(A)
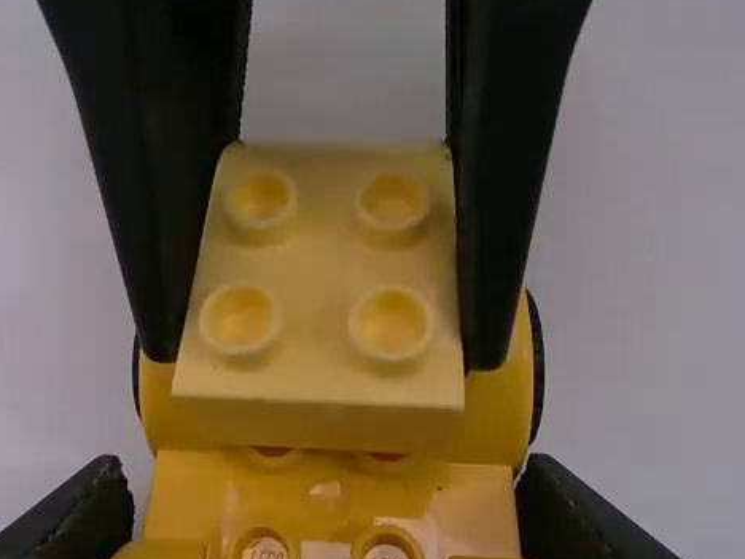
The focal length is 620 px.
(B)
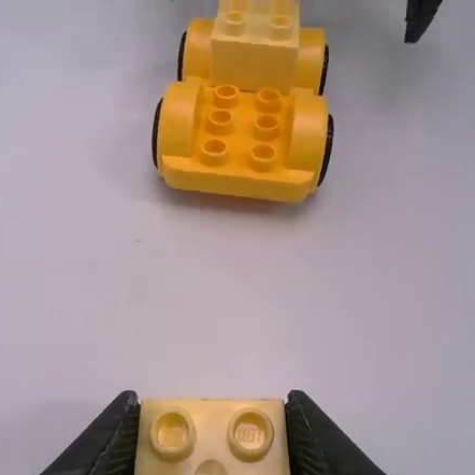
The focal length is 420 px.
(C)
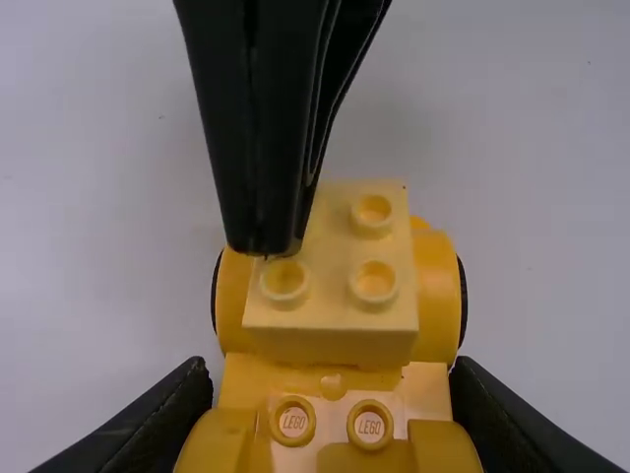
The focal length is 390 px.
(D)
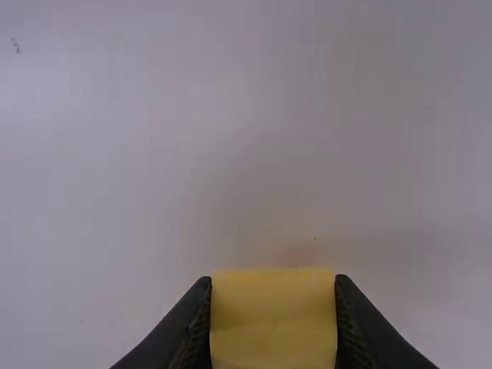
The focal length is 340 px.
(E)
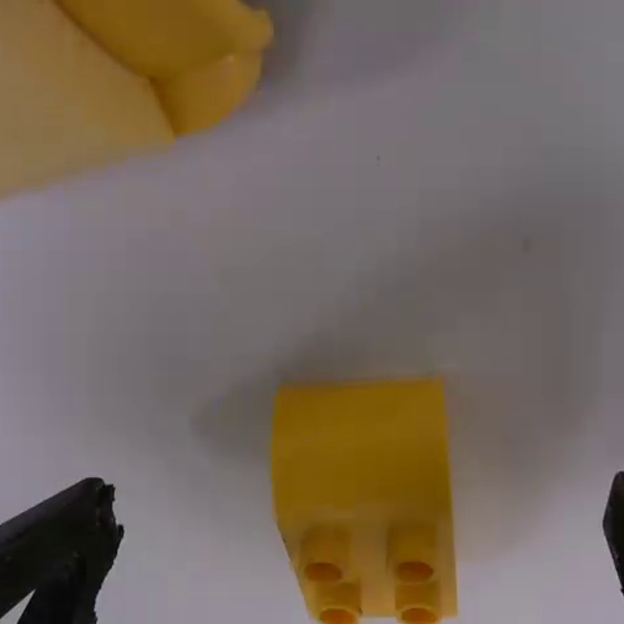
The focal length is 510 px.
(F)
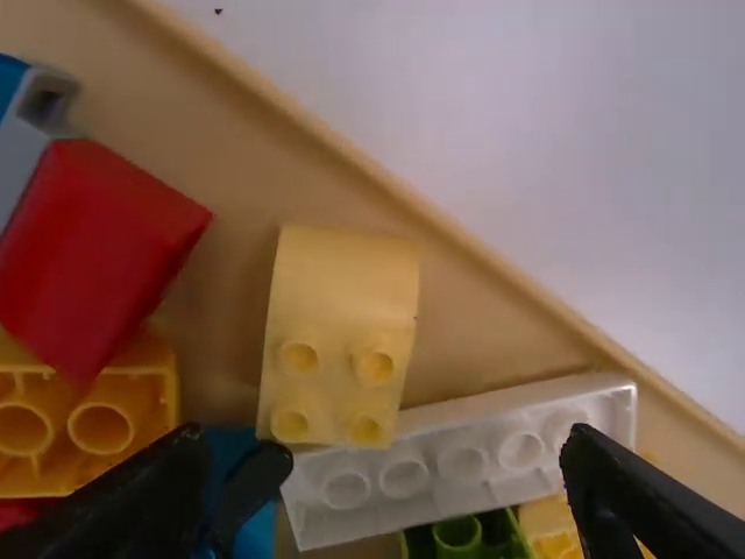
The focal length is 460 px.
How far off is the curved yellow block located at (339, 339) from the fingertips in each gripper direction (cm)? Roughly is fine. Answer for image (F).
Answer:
1 centimetre to the left, 2 centimetres up and 1 centimetre forward
